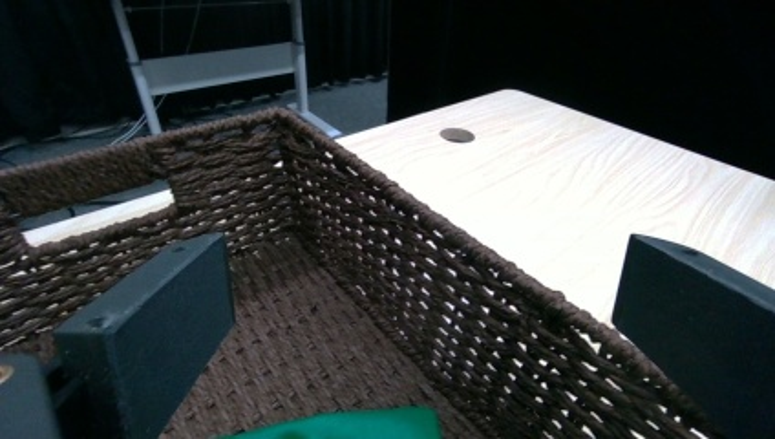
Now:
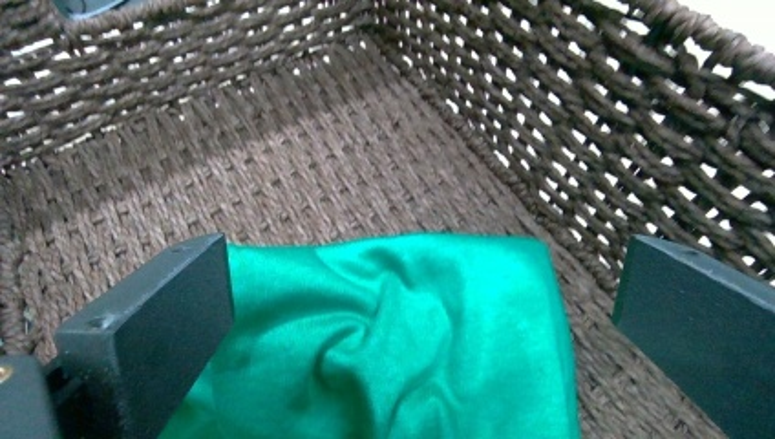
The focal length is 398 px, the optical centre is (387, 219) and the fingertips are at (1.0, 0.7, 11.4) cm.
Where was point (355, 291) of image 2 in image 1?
out of view
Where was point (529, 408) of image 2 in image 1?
out of view
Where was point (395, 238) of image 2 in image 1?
[305, 421]
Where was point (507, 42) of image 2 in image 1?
[390, 235]
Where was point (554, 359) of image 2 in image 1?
out of view
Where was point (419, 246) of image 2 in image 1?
[323, 426]
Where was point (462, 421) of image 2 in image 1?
out of view
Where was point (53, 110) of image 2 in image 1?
out of view
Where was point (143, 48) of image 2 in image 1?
[95, 260]
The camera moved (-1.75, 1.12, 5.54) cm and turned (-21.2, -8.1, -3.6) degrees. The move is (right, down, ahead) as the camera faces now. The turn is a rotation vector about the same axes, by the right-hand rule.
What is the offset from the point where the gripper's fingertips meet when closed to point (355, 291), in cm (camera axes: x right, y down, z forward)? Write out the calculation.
In image 1: out of view, so can't triangulate
Estimated depth ~ 14.3 cm
Right of the camera = (x - centre x) * depth / focal length = (355 - 387) * 14.3 / 398 = -1.1 cm
Down from the camera = (y - centre y) * depth / focal length = (291 - 219) * 14.3 / 398 = 2.6 cm
From the fingertips = (right, down, depth) - fingertips = (-1.1, 2.6, 14.3) - (1.0, 0.7, 11.4) = (-2.1, 1.9, 2.9) cm
Would the fingertips close on that exact spot? no
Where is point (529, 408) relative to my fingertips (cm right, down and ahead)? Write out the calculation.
In image 1: out of view, so can't triangulate
Estimated depth ~ 12.5 cm
Right of the camera = (x - centre x) * depth / focal length = (529 - 387) * 12.5 / 398 = 4.5 cm
Down from the camera = (y - centre y) * depth / focal length = (408 - 219) * 12.5 / 398 = 5.9 cm
From the fingertips = (right, down, depth) - fingertips = (4.5, 5.9, 12.5) - (1.0, 0.7, 11.4) = (3.5, 5.2, 1.1) cm
Would the fingertips close on that exact spot? no
